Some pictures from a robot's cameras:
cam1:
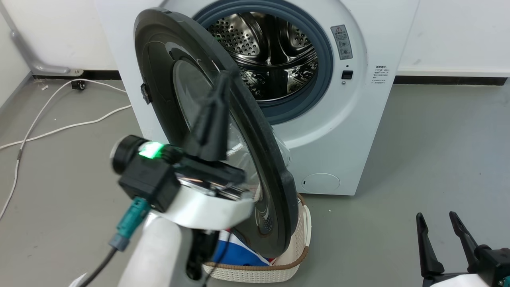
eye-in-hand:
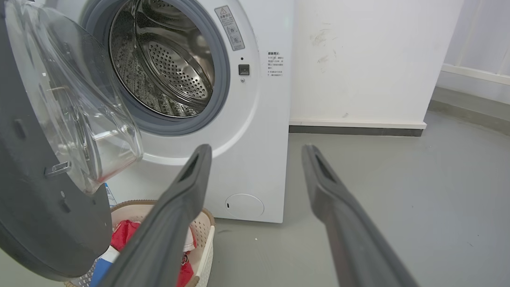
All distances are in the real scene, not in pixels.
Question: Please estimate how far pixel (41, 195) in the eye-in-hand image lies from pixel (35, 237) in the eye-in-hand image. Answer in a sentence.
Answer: The distance of pixel (41, 195) in the eye-in-hand image from pixel (35, 237) in the eye-in-hand image is about 3.7cm.

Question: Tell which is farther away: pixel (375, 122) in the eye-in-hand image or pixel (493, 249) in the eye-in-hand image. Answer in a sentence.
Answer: When pixel (375, 122) in the eye-in-hand image and pixel (493, 249) in the eye-in-hand image are compared by camera distance, the farther is pixel (375, 122) in the eye-in-hand image.

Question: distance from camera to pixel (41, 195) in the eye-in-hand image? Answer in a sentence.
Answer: The distance from the camera to pixel (41, 195) in the eye-in-hand image is 19.0cm.

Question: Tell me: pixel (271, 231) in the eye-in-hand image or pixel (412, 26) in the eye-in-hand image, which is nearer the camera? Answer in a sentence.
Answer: Of pixel (271, 231) in the eye-in-hand image and pixel (412, 26) in the eye-in-hand image, the shallower in depth is pixel (271, 231) in the eye-in-hand image.

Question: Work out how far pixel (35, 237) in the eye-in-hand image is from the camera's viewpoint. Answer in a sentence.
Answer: Pixel (35, 237) in the eye-in-hand image lies at roughly 19.0cm from the camera.

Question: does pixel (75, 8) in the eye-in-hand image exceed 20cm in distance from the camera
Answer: yes

